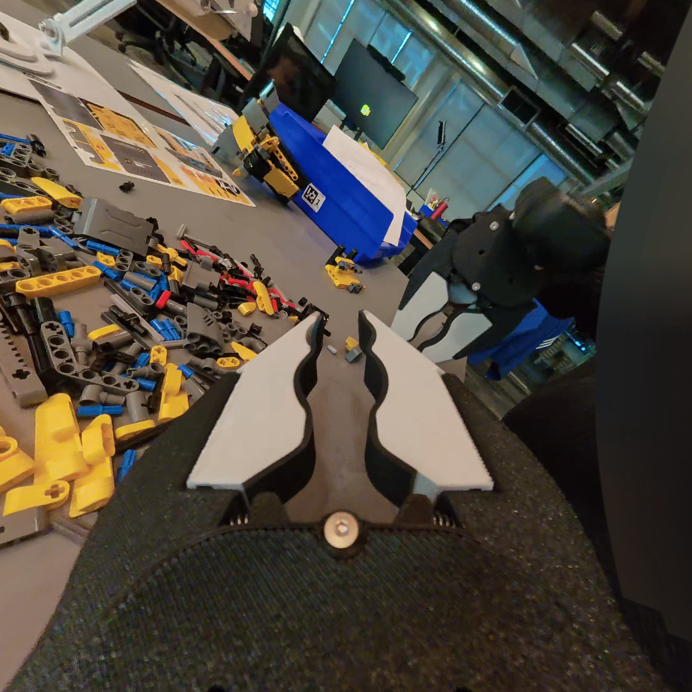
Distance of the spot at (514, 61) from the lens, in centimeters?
about 377.3 centimeters
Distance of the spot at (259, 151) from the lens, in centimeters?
about 36.6 centimeters
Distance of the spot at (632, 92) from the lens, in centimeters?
about 298.1 centimeters
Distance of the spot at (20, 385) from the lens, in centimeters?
about 11.5 centimeters
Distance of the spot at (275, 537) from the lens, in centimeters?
about 5.1 centimeters
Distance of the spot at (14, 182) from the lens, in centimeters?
about 17.5 centimeters
